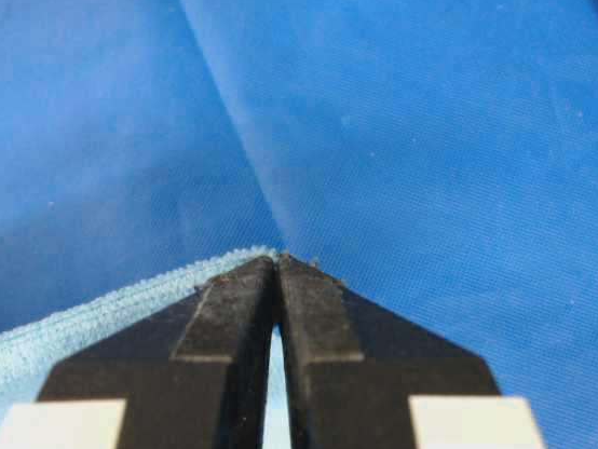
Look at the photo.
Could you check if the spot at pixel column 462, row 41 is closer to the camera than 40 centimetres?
Yes

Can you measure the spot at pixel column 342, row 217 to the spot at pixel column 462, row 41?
In the real scene, the spot at pixel column 342, row 217 and the spot at pixel column 462, row 41 are separated by 8.9 centimetres, point to point.

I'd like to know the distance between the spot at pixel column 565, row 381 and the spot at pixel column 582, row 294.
The 3D distance between the spot at pixel column 565, row 381 and the spot at pixel column 582, row 294 comes to 3.3 centimetres.

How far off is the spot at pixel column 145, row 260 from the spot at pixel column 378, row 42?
A string stretched from the spot at pixel column 378, row 42 to the spot at pixel column 145, row 260 would measure 12.5 centimetres.

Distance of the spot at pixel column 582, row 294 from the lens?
The camera sees the spot at pixel column 582, row 294 at a depth of 25.7 centimetres.

